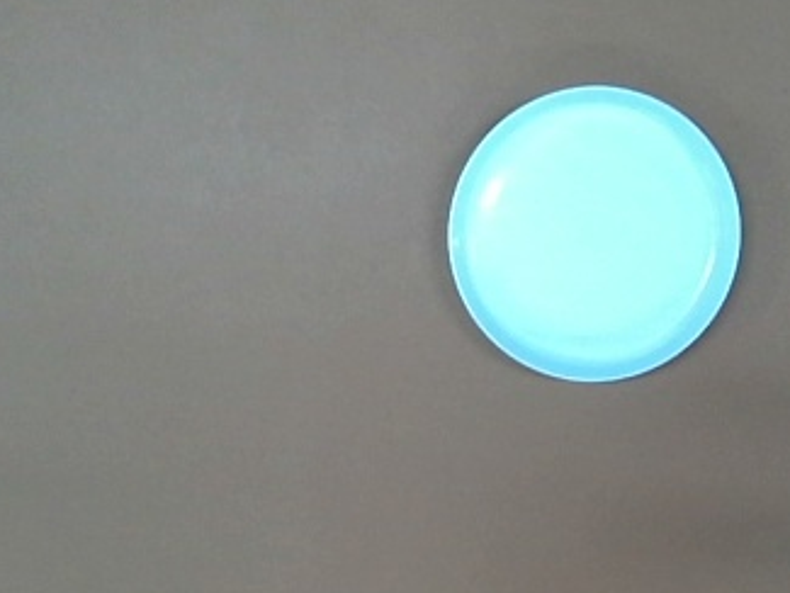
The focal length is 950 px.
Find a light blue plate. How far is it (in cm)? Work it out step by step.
Pixel: (594, 205)
Edges: (594, 86), (594, 380)
Apparent size = 380 - 86 = 294 px
Physical size ≈ 18.5 cm
Depth = focal length × physical size / apparent size = 950 × 18.5 / 294 = 59.8 cm
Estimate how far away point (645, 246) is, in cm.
61.1
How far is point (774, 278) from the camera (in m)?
0.618
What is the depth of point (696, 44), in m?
0.594
